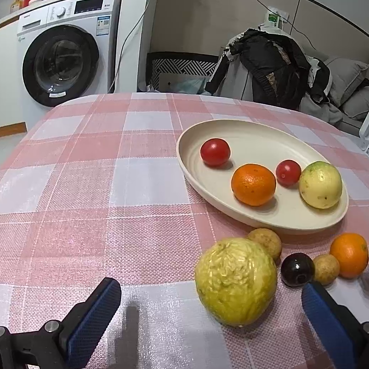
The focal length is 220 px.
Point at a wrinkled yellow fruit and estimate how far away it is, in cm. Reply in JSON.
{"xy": [236, 280], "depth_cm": 10.2}
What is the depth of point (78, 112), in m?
0.297
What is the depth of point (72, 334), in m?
0.061
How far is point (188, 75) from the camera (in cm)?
137.4
